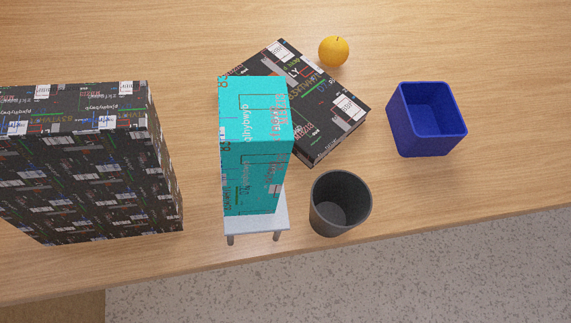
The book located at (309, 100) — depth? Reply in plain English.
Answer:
The camera sees the book located at (309, 100) at a depth of 677 mm.
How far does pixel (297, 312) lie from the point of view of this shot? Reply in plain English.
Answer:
In this image, the depth of pixel (297, 312) is roughly 1258 mm.
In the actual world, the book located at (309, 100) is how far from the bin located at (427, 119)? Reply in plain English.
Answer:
The real-world distance between the book located at (309, 100) and the bin located at (427, 119) is approximately 242 mm.
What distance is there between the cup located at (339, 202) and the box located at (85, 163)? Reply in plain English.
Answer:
distance from the cup located at (339, 202) to the box located at (85, 163) is roughly 383 mm
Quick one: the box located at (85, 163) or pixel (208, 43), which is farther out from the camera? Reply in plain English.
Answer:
Of pixel (208, 43) and the box located at (85, 163), the camera is farther from pixel (208, 43).
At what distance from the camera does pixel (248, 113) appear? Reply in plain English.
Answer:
From where the picture was taken, pixel (248, 113) is about 348 mm away.
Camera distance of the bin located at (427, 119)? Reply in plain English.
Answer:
Relative to the camera, the bin located at (427, 119) sits at a depth of 731 mm.
